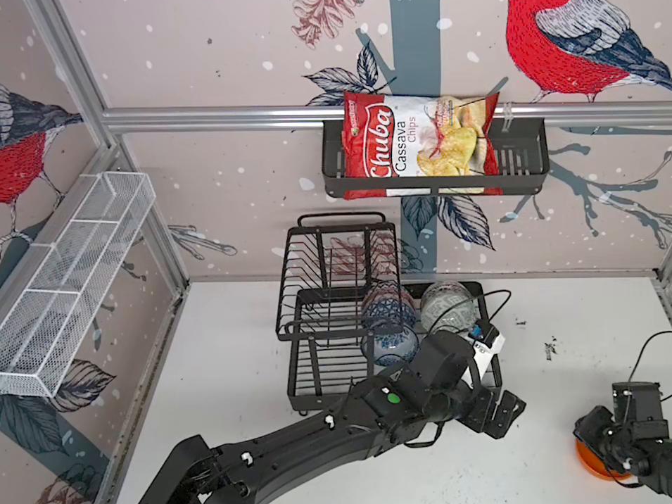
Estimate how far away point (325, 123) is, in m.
0.944
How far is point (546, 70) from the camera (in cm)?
93.9
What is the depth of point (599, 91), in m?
0.966
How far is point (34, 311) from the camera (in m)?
0.750
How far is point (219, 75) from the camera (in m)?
0.934
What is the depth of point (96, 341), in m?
0.970
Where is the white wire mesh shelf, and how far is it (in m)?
(39, 336), 0.730 m
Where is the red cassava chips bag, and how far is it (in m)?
(385, 135), 0.905 m
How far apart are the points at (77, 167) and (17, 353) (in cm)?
39.6
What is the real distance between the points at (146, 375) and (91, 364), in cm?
18.3
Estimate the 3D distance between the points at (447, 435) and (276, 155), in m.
0.679
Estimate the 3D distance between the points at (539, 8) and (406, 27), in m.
0.226
